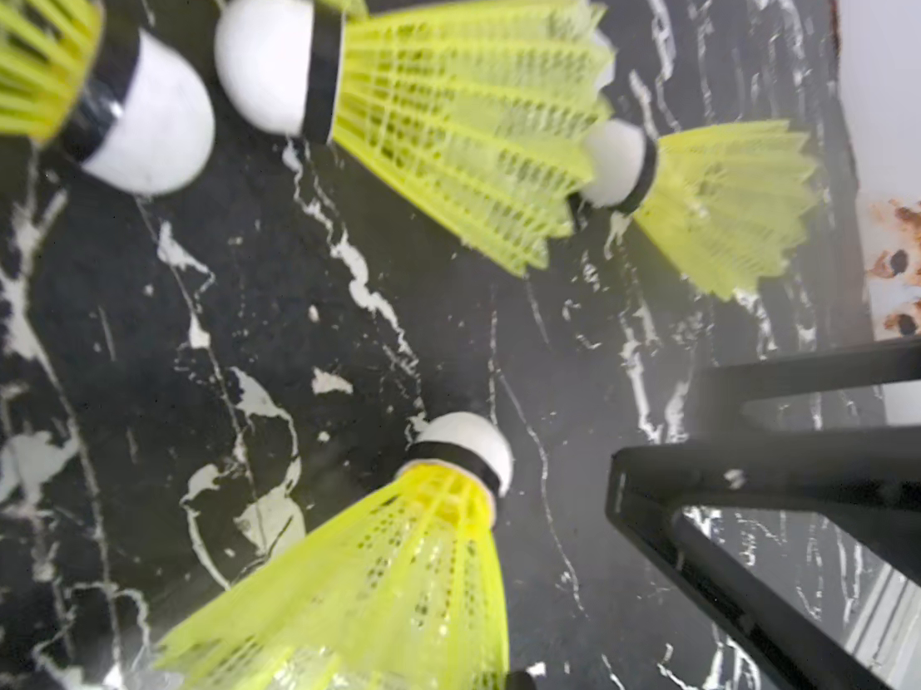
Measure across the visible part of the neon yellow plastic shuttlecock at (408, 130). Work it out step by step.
Actual size: about 7.0 cm
Opposite edges: (264, 129), (587, 133)
Size in the image = sqrt((587 - 264)^2 + (133 - 129)^2) = 323 px
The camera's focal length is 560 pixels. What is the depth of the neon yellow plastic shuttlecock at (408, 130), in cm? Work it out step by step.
Distance from the camera = focal length * actual size / size in the image = 560 * 7.0 / 323 = 12.1 cm
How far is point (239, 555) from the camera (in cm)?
12.6
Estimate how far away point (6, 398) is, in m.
0.101
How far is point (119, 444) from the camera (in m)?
0.112
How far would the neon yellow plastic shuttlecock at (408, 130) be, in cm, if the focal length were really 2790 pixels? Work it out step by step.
Distance from the camera = focal length * actual size / size in the image = 2790 * 7.0 / 323 = 60.5 cm
